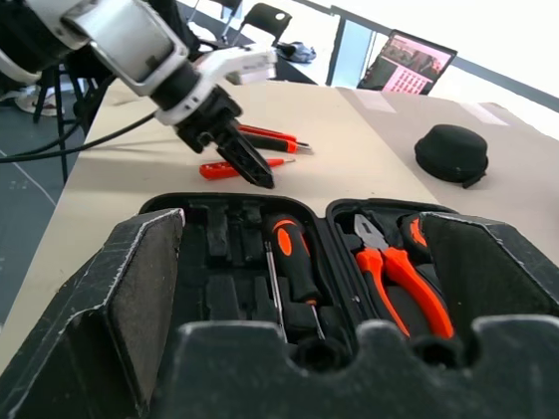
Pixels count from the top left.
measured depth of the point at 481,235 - 7.6 cm
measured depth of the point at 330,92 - 71.3 cm
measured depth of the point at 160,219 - 8.7 cm
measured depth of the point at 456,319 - 8.4 cm
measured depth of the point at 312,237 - 30.9 cm
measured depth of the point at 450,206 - 43.9 cm
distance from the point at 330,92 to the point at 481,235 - 67.7 cm
